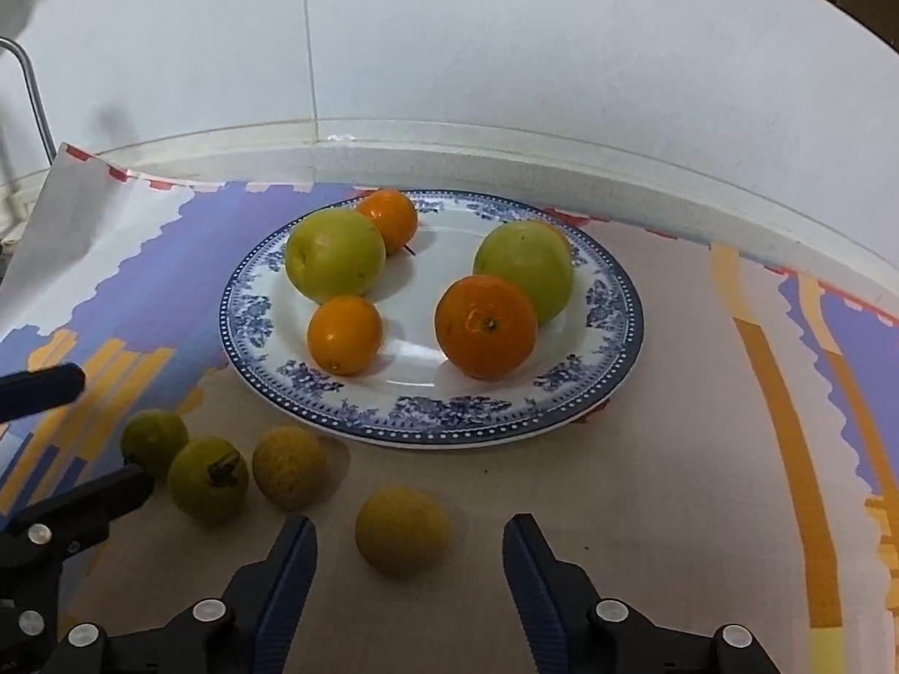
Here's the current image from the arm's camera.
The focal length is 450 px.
Would the larger orange @ (485, 320) have to shift right in the image to move horizontally toward the green fruit @ (336, 255)? Answer: no
Would pulling the green fruit @ (336, 255) toward the larger orange @ (485, 320) mean dragging it to the left in the image? Answer: no
